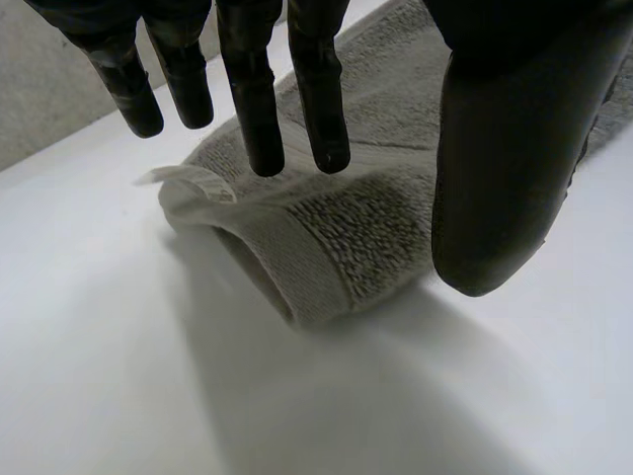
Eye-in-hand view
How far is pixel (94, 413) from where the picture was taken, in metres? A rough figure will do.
0.16 m
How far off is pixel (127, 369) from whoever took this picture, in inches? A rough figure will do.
7 in
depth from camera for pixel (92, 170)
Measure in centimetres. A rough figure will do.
38 cm
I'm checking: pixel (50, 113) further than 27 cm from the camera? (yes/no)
yes
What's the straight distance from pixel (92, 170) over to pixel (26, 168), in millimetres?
173 mm
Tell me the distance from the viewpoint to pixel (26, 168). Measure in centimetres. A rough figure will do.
48 cm
